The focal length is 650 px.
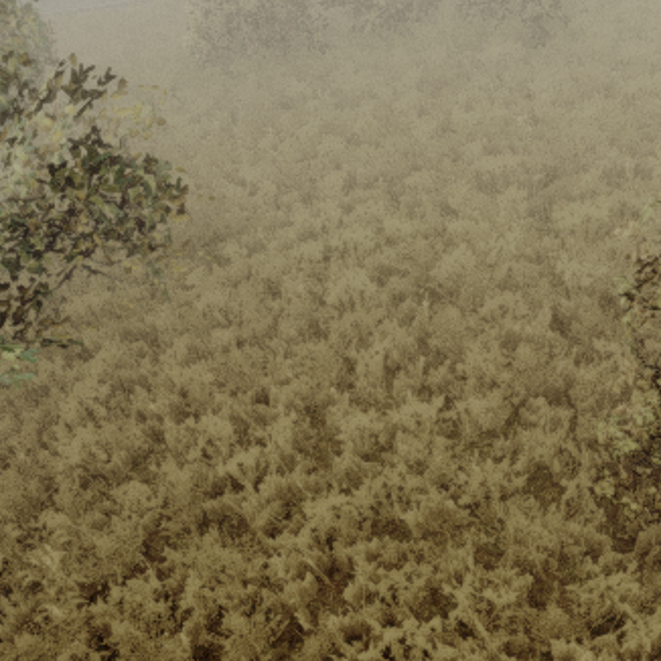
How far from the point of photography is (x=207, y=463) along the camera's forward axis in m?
7.00

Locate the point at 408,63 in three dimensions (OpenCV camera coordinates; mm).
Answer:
(1612, -5341, 13598)

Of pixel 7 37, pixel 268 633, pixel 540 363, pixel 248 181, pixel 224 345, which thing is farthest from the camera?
pixel 7 37

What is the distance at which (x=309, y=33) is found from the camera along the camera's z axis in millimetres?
16809

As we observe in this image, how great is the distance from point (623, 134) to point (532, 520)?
681 centimetres

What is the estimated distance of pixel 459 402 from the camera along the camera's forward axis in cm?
657

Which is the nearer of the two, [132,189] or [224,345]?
[132,189]

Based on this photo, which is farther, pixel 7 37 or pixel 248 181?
pixel 7 37

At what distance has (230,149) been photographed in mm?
13009

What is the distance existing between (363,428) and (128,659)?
301 centimetres

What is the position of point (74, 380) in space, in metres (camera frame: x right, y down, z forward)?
(-3.20, 0.66, 8.25)

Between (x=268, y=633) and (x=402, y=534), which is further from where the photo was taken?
(x=402, y=534)

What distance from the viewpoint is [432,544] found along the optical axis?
18.1ft

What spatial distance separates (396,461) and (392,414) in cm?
45

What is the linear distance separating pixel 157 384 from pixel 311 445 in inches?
84.1

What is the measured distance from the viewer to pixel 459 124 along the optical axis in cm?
1063

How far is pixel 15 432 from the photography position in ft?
26.0

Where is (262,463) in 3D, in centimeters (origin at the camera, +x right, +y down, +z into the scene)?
(-68, 137, 652)

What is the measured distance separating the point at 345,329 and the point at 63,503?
348 centimetres

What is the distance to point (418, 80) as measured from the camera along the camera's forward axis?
44.5 ft

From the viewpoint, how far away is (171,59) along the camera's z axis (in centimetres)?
1855

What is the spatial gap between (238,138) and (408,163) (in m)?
4.35

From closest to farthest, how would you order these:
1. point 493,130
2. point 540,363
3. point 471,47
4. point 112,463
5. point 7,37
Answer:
point 540,363, point 112,463, point 493,130, point 471,47, point 7,37
